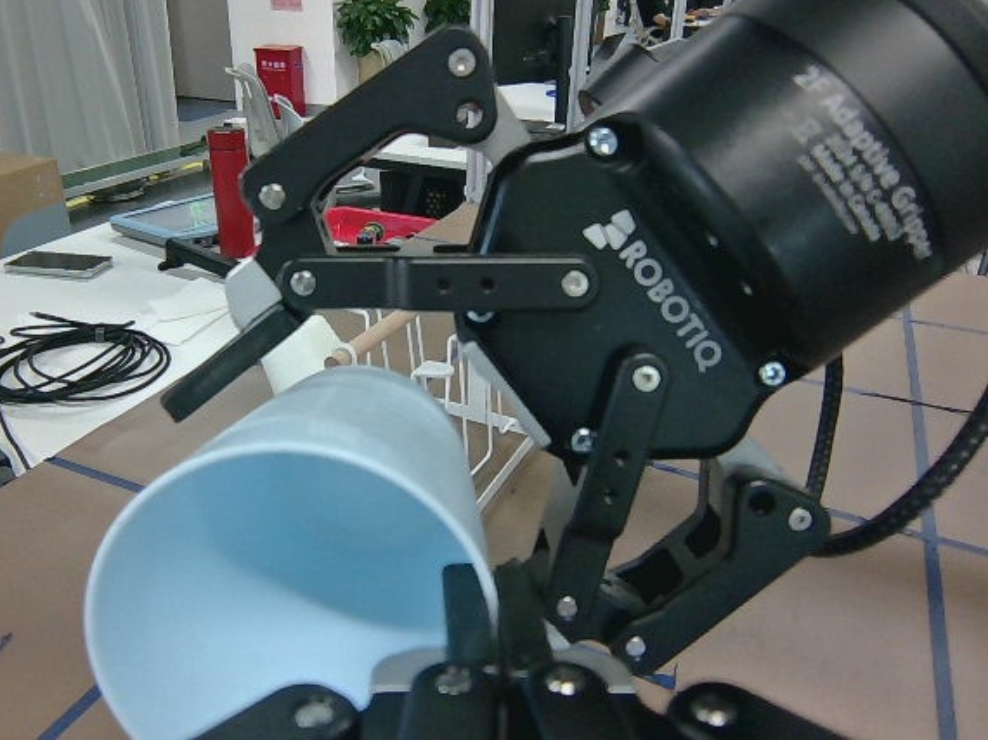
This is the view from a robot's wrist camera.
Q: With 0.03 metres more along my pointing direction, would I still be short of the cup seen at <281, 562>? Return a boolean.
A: true
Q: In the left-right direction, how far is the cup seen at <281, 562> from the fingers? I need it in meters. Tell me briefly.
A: About 0.054 metres left, I think.
